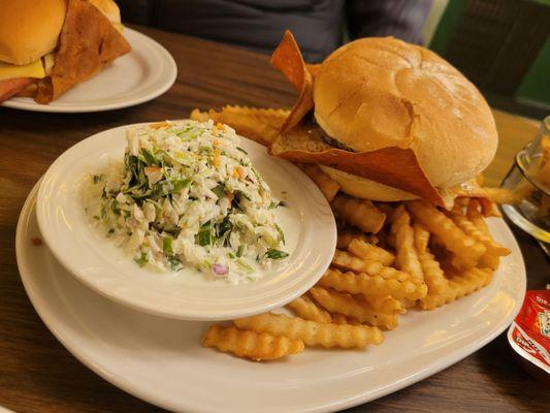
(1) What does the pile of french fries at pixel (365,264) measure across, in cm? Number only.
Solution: 17.8
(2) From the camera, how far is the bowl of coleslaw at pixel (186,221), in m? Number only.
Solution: 0.389
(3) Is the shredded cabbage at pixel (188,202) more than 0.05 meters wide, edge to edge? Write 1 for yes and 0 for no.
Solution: 1
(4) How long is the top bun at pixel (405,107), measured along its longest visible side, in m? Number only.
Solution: 0.121
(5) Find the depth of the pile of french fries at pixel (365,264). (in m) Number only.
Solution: 0.444
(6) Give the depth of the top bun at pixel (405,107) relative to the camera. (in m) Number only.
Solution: 0.471
